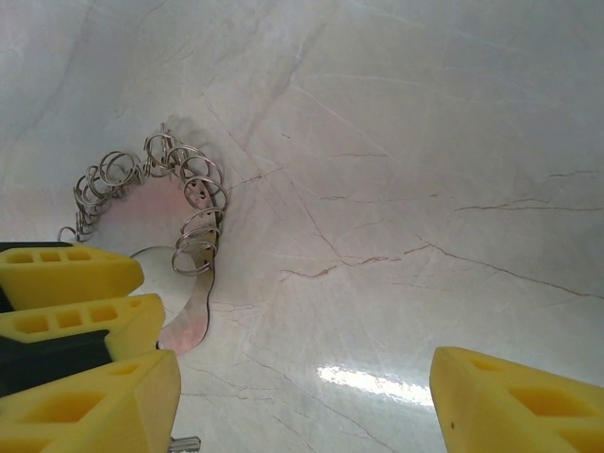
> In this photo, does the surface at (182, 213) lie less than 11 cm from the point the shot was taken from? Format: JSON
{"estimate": false}
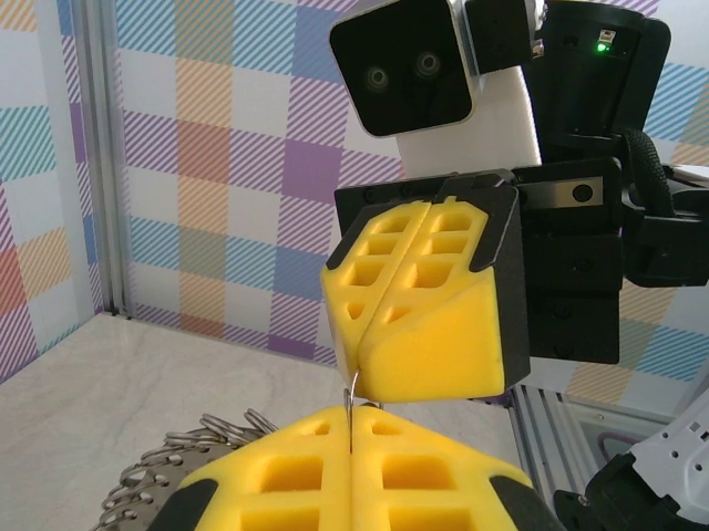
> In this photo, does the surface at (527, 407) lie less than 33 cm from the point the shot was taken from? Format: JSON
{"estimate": false}
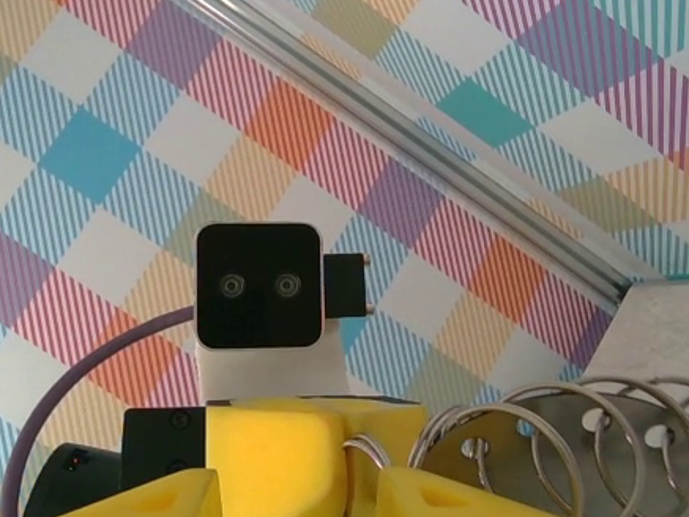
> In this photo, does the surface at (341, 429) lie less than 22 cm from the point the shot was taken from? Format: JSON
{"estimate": true}
